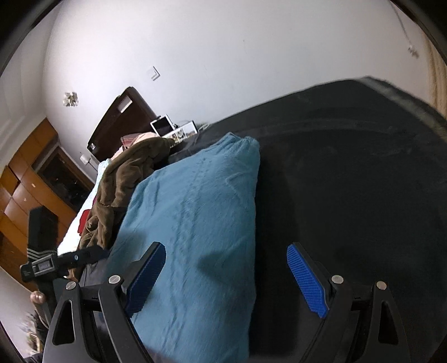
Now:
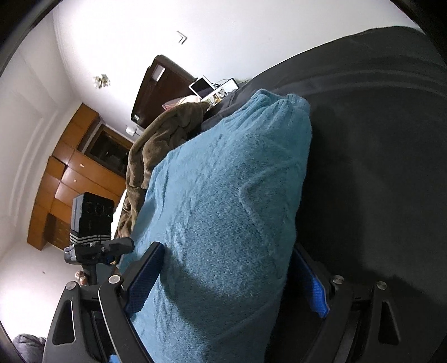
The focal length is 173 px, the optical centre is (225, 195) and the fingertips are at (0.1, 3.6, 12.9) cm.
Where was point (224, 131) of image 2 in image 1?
[206, 156]
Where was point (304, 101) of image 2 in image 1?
[256, 141]
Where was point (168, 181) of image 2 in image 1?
[158, 192]
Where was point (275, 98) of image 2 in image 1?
[238, 138]
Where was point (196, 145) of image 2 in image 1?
[183, 165]
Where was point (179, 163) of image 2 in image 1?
[168, 178]
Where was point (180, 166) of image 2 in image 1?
[170, 180]
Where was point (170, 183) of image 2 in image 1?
[161, 193]
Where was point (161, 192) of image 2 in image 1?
[151, 200]
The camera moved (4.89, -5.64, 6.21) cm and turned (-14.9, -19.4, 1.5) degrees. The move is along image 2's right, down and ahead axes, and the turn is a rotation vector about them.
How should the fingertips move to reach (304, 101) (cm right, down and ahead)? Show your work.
In image 1: (256, 141)
Lens distortion: too large to triangulate
Depth ≈ 11.8 cm
Right of the camera ≈ 6.7 cm
Down from the camera ≈ -7.9 cm
From the fingertips = (right, down, depth) - fingertips = (6.7, -7.9, 11.8) - (0.1, 3.6, 12.9) = (6.6, -11.5, -1.1) cm
Would closing now pinch that exact spot? no
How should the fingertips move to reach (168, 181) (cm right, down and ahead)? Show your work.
In image 1: (158, 192)
Lens distortion: small
With the camera's turn undone = (158, 192) rotated by (14.9, 19.4, -1.5) degrees = (218, 148)
Shift in x = 218 - 168 = 50 px
Pixels from centre = 218 - 225 = -7 px
Depth = (focal length * move right - pixels from centre * move ahead) / shift = (173 * 4.89 - (-7) * 6.21) / 50 = (845.97 - (-43.47)) / 50 = 889.44 / 50 = 17.8 cm
Right of the camera ≈ -6.1 cm
Down from the camera ≈ -1.5 cm
From the fingertips = (right, down, depth) - fingertips = (-6.1, -1.5, 17.8) - (0.1, 3.6, 12.9) = (-6.2, -5.1, 4.9) cm
Would closing now pinch that exact spot? no
